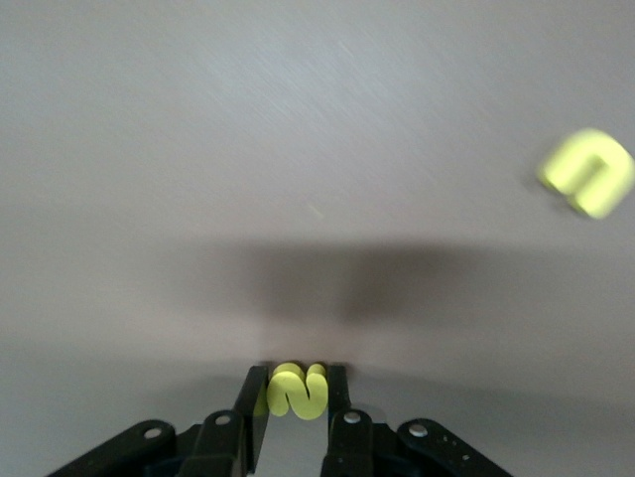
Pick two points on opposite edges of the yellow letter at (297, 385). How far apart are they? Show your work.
Real size ≈ 1.8 cm
Endpoints: (296, 414), (298, 366)
Apparent size = sqrt((298 - 296)^2 + (414 - 366)^2) = 48 px
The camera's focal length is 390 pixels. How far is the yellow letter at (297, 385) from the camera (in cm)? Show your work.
Distance from the camera = focal length * real size / apparent size = 390 * 1.8 / 48 = 14.6 cm
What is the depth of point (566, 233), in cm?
14.6
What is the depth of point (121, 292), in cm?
16.3
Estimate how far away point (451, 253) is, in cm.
15.0
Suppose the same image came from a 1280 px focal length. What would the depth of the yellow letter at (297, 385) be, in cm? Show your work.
Distance from the camera = focal length * real size / apparent size = 1280 * 1.8 / 48 = 48.0 cm
